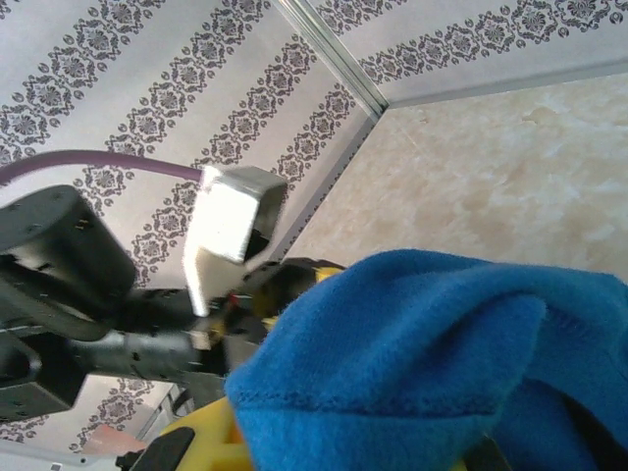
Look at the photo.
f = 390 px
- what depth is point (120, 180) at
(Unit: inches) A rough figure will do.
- 27 inches
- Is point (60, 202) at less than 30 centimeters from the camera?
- yes
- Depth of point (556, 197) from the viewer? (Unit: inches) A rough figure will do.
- 17 inches
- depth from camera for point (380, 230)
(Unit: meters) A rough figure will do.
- 0.61 meters
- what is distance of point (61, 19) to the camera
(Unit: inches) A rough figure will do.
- 23 inches
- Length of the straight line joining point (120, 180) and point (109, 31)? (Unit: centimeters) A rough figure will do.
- 24 centimeters
